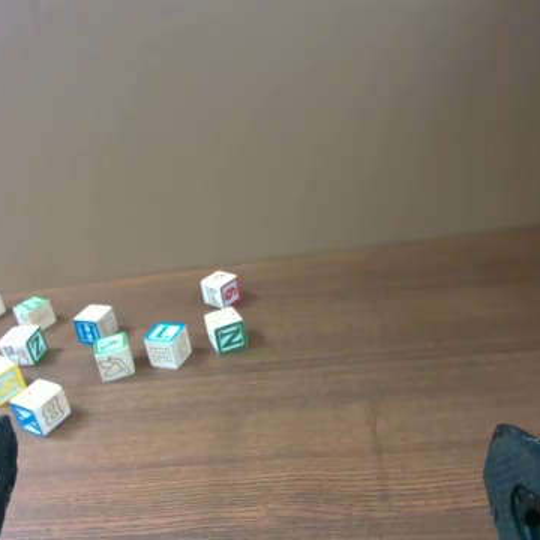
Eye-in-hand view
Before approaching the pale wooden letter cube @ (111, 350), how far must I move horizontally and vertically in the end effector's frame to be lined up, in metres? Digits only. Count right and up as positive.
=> [-0.129, -0.179]
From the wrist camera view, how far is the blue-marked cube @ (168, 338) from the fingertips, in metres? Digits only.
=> 0.353
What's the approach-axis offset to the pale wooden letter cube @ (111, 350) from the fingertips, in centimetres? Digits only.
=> 29.6
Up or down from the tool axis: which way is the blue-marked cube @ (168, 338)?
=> down
